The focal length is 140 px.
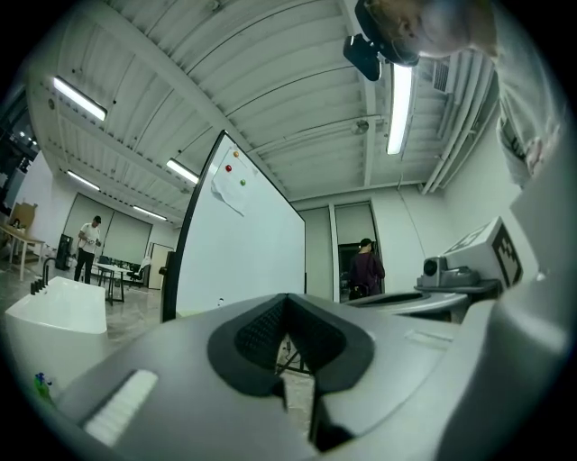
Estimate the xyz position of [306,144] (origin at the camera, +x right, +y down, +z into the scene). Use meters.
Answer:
(0.239, -1.160, 1.662)

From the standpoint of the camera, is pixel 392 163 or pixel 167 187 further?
pixel 167 187

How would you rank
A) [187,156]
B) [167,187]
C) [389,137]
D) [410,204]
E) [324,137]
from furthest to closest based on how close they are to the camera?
[167,187]
[410,204]
[187,156]
[324,137]
[389,137]

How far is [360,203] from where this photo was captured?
7.970 ft

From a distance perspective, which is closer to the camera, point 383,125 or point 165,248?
point 383,125

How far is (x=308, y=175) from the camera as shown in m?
2.239

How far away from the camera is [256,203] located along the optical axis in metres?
0.661

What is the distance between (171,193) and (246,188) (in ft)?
11.252

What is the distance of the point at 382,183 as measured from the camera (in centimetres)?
210.2

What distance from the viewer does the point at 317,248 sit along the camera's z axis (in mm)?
2389

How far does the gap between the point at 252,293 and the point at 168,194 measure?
12.291ft

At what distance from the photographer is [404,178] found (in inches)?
76.51

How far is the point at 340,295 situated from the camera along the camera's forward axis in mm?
1999

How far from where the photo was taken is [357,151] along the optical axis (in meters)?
1.681

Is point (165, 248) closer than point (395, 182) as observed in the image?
No

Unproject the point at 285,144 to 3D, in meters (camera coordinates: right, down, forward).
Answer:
(-0.042, -1.161, 1.672)

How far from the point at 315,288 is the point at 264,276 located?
176.0cm

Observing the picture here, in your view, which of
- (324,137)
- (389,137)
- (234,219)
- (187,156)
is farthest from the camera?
(187,156)

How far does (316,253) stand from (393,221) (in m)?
1.445

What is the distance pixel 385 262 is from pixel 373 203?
1.037 meters

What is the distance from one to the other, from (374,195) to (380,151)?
0.843 meters

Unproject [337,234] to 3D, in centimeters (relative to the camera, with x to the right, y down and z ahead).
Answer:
(88.8, 8.8, 237.5)

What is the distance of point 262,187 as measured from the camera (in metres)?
0.728
